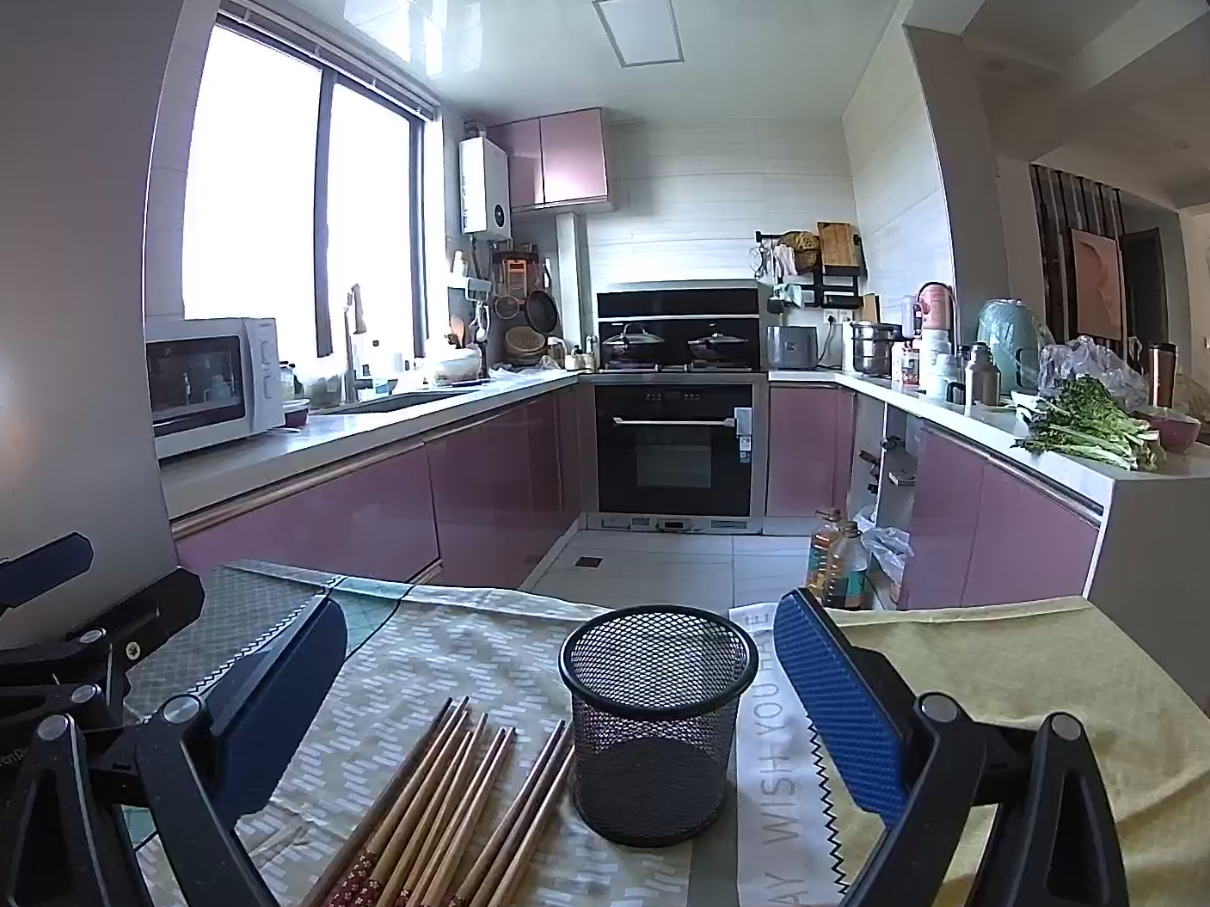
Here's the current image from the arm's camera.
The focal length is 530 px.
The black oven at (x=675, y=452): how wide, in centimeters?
75.6 centimeters
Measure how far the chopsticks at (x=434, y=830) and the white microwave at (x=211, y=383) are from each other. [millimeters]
959 millimeters
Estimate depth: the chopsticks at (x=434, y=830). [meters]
0.223 meters
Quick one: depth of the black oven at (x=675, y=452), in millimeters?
2520 millimeters
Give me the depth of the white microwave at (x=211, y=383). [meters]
0.878 meters
